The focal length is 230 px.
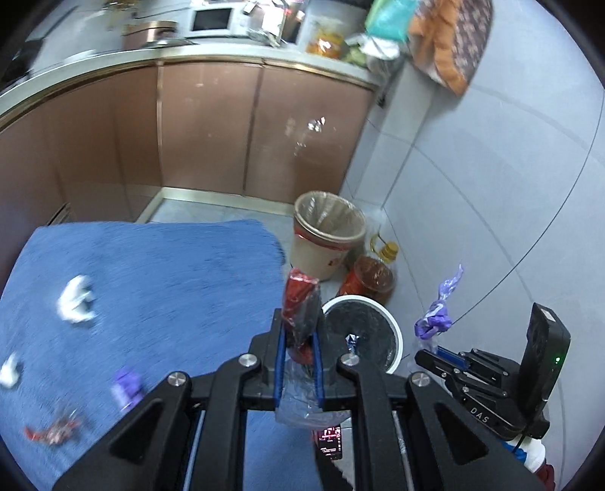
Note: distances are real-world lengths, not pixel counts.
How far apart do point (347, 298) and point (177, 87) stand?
1026mm

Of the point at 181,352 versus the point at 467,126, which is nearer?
the point at 181,352

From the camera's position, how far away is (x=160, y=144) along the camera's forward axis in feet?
2.82

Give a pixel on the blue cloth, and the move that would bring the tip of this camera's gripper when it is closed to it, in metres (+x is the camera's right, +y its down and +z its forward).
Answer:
(151, 287), offset (-0.213, 0.013, 0.155)

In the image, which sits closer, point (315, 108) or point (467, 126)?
point (467, 126)

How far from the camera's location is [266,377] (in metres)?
0.07

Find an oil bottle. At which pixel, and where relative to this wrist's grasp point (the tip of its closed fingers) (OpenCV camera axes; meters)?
[373, 280], offset (0.238, 0.048, 0.591)

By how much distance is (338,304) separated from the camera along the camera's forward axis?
59.5cm

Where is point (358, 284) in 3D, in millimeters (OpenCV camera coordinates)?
(192, 98, 733)

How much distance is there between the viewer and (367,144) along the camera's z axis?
0.80 m

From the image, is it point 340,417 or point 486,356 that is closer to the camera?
point 340,417

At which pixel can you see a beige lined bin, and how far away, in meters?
(325,242), 0.759 meters

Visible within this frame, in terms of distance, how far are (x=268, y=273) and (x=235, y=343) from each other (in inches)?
4.82

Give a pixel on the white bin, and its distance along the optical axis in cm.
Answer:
(395, 332), 56.1 cm

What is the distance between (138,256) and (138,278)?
0.04 metres

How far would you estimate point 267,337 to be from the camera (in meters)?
0.10

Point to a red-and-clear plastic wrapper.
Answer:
(301, 302)

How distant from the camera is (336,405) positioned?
0.07 metres

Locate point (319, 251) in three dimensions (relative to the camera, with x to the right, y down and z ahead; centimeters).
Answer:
(6.9, -1.0, 80.9)

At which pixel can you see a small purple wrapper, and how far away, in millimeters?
(127, 389), 180 millimeters

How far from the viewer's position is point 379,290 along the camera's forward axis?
2.331 feet

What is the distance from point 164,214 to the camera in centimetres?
102.5

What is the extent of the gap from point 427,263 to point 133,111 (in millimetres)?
1136
